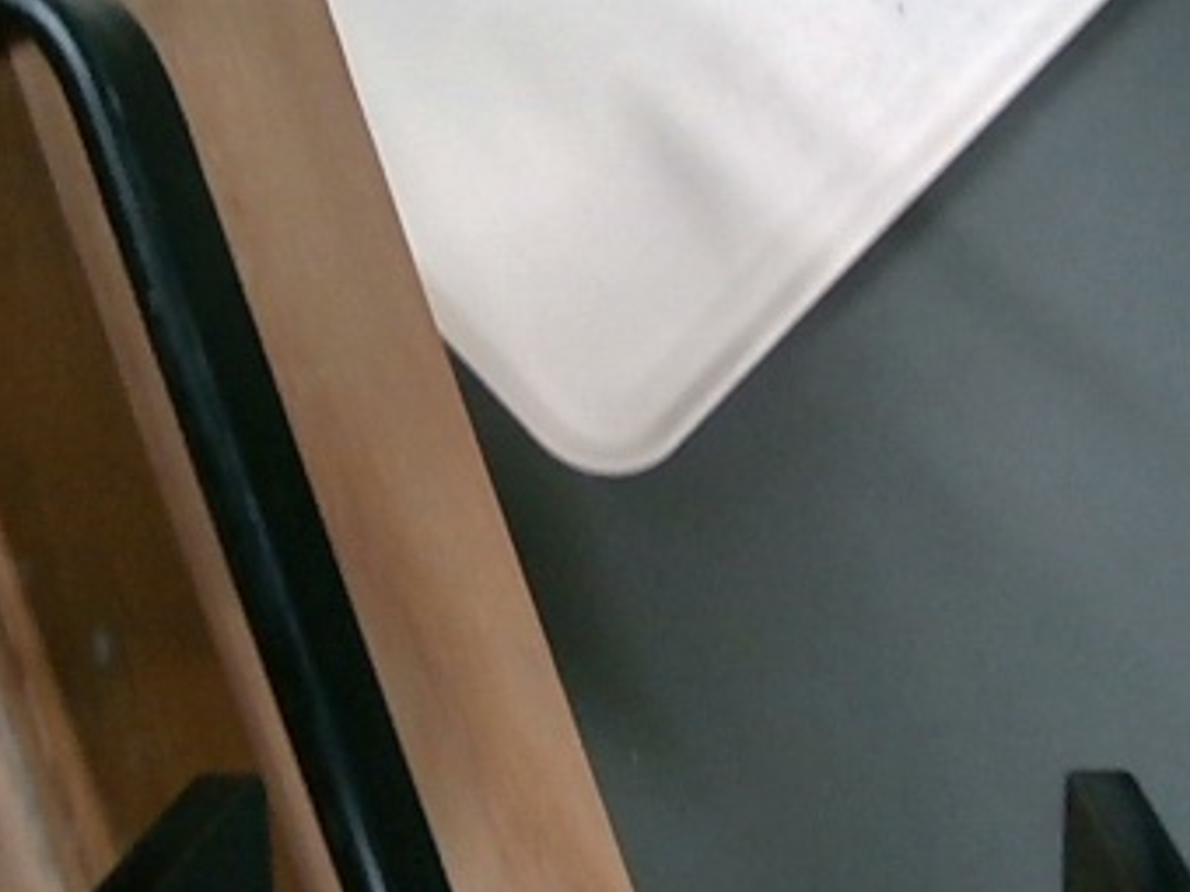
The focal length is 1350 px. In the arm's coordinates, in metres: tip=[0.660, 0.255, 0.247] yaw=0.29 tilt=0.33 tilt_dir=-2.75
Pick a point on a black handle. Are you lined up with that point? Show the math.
Black handle: at (204, 334)
Where the gripper would land: (991, 375)
Gap right in the picture ≈ -0.063 m
Gap up in the picture ≈ 0.052 m
Picture right, in the arm's axes = (cos(yaw), sin(yaw)) = (cos(0.29), sin(0.29)) = (0.958, 0.286)
Picture up, in the arm's axes = (-sin(yaw), cos(yaw)) = (-0.286, 0.958)
Move = gap right × picture right + gap up × picture up = -0.063 × (0.958, 0.286) + 0.052 × (-0.286, 0.958) = (-0.075, 0.032) m
Target = tip + move = (0.660, 0.255) + (-0.075, 0.032) = (0.585, 0.287) m
Length of the move = √((-0.075)² + 0.032²) = 0.082 m
Lined up (within 0.02 m)? 0.082 ≥ 0.02, so no
